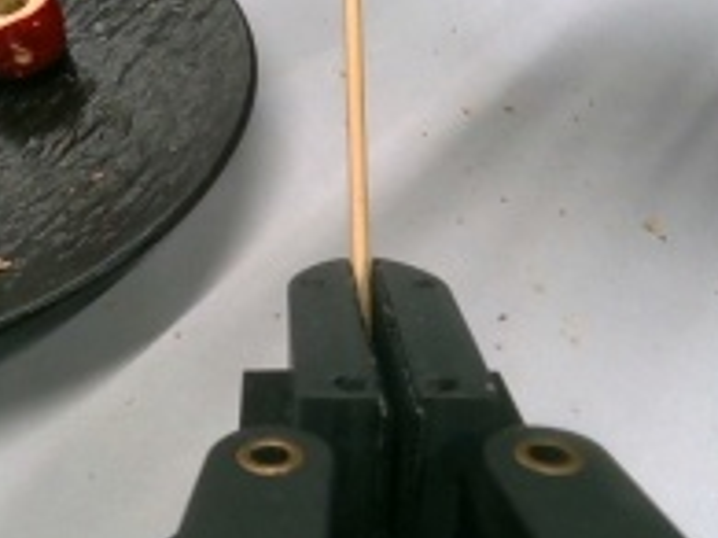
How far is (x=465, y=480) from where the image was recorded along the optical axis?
75 millimetres

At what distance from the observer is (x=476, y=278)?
197 mm

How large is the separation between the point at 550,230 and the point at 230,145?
3.34 inches

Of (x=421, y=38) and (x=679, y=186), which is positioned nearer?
(x=679, y=186)

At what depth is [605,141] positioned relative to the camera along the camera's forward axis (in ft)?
0.785

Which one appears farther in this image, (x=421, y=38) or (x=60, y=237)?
(x=421, y=38)

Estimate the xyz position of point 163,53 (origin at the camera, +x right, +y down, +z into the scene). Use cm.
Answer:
(-5.5, -6.0, 22.1)

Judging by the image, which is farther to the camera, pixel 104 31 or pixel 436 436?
pixel 104 31

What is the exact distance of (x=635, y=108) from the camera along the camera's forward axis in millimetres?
252

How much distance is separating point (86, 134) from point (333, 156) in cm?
6.7

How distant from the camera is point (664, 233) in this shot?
0.703 feet

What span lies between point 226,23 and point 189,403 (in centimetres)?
11.3

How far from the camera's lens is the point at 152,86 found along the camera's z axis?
213mm

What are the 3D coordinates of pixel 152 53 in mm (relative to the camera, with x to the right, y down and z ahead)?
(-58, -61, 222)

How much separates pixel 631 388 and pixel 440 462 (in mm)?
114

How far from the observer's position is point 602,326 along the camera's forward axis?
7.49 inches

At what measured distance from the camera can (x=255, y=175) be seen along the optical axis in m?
0.214
